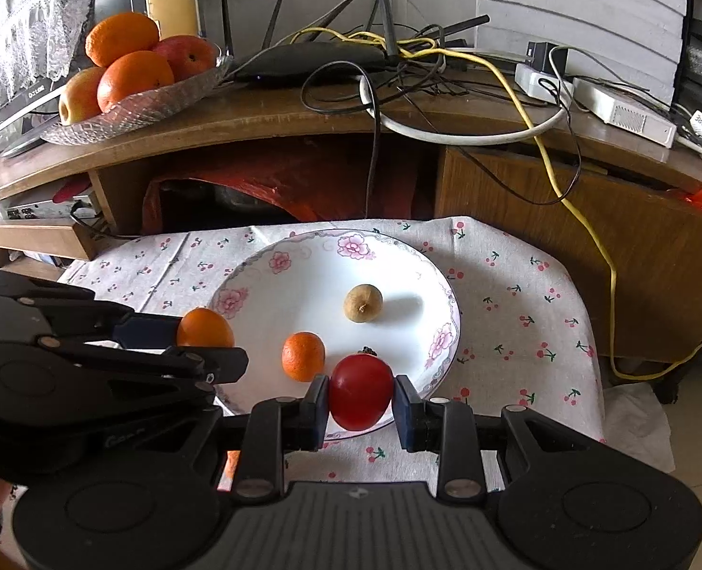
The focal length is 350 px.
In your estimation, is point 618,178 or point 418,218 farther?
point 418,218

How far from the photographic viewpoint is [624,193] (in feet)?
0.809

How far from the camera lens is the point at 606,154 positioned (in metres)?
0.241

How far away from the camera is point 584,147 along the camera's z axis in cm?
24.3

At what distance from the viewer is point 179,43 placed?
0.952 ft

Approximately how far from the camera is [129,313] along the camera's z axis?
152 millimetres

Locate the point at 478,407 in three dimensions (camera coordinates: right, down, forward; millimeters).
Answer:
(84, 80, 213)

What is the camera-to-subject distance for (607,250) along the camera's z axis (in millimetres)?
282

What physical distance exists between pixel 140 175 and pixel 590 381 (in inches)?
21.55

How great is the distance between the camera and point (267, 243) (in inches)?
13.65

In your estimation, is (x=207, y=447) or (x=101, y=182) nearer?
(x=207, y=447)

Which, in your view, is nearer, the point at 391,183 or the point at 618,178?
the point at 618,178

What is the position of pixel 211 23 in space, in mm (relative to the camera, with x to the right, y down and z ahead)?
(-219, -412, 412)

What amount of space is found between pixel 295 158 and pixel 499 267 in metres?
0.256

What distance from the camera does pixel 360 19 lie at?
47.6cm

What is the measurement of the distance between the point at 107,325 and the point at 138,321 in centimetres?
1.7

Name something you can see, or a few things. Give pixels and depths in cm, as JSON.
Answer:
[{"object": "plate", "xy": [443, 303], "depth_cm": 24.2}, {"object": "brown fruit", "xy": [363, 303], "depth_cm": 24.9}, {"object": "red fruit", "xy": [360, 391], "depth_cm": 13.1}]

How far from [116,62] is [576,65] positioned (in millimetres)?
592
